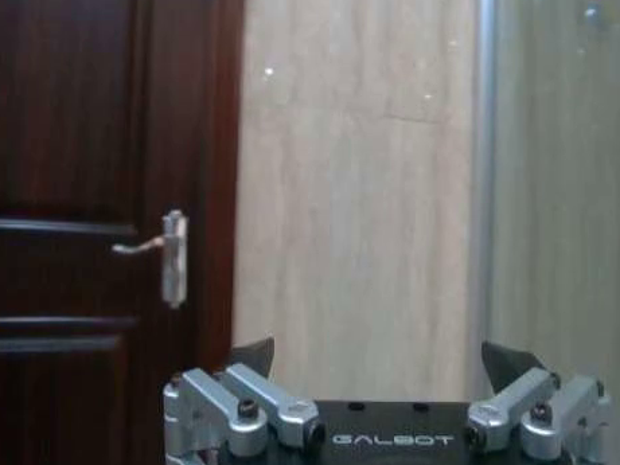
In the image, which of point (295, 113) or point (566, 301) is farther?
point (295, 113)

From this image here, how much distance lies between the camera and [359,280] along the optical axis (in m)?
0.871

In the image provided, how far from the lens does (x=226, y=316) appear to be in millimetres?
835

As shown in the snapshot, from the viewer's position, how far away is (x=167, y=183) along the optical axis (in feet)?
3.011

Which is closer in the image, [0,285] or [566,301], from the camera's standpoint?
[566,301]

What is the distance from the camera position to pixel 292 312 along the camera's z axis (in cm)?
85.7

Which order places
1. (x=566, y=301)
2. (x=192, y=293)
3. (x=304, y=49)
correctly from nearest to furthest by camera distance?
1. (x=566, y=301)
2. (x=304, y=49)
3. (x=192, y=293)

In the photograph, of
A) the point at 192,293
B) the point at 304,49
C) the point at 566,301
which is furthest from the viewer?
the point at 192,293

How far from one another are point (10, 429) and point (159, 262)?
348 mm

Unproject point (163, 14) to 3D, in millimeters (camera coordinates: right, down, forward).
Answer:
(-296, -335, 908)

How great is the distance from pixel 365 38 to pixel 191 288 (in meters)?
0.519

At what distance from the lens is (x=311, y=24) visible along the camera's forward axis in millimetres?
845

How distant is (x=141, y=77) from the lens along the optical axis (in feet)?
2.973

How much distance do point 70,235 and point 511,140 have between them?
0.893m

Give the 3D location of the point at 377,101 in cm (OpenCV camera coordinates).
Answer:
(13.6, -19.9, 86.5)

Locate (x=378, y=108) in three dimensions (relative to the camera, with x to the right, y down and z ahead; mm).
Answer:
(139, -189, 866)

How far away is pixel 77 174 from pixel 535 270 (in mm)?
899

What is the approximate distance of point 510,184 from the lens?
864 mm

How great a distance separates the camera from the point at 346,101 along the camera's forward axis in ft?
2.811

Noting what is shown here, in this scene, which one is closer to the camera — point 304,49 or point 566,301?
point 566,301

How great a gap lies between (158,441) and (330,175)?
534mm

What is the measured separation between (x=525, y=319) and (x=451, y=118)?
0.339m

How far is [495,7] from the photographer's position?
34.67 inches
